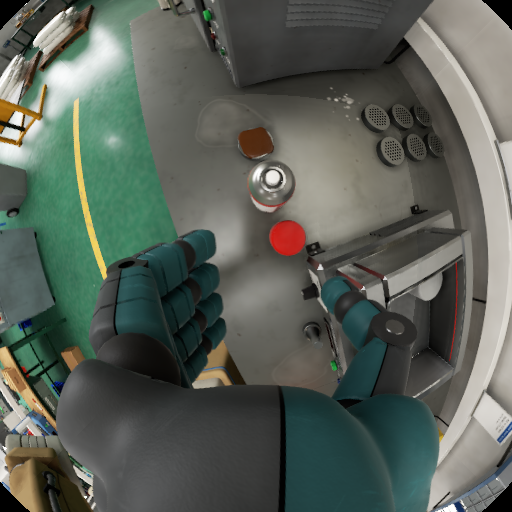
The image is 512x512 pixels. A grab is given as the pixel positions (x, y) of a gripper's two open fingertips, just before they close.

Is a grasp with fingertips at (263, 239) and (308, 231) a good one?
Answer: Yes

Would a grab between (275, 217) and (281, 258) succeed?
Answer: No

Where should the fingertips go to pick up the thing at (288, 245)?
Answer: [[263, 242], [308, 231]]

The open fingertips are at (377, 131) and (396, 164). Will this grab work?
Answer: No

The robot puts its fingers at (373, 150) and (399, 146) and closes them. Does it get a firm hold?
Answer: Yes

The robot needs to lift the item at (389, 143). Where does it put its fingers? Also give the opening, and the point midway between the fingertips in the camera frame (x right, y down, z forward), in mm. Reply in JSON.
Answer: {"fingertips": [[379, 136], [398, 169]], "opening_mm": 90, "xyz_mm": [312, -242, 370]}

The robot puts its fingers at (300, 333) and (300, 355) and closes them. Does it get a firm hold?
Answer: No

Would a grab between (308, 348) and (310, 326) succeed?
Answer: Yes

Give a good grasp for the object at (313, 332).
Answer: [[301, 343], [327, 328]]

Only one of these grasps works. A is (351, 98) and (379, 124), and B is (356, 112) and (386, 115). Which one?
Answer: B

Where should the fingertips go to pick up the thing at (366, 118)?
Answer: [[360, 106], [386, 133]]

